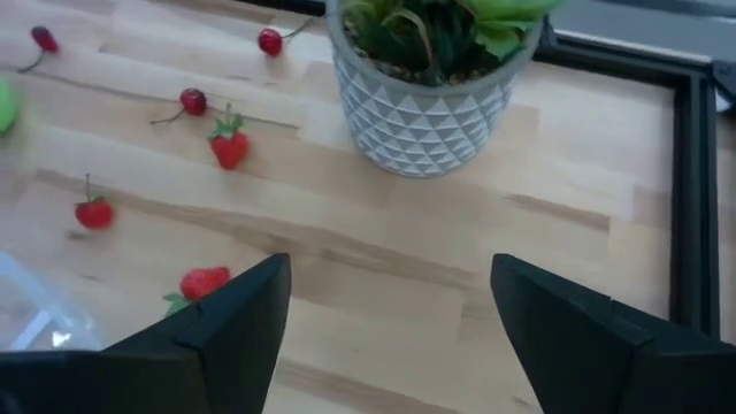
Prompt: how far is the white-potted plant off the gripper centerline, left or right in centimetres? Answer in JSON. Count left as positive.
Response: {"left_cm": -2.3}

Prompt: gripper pushed 20 cm where it points... still short of the white-potted plant? Answer in JSON.
Response: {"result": false}

Prompt: Would the hand remain short of the red toy strawberry @ x=228, y=143 following a 12 cm forward move along its axis? Answer in JSON.
Response: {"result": true}

Prompt: gripper to the red toy strawberry @ x=228, y=143: go left or go right? Answer in JSON.
Response: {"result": "left"}

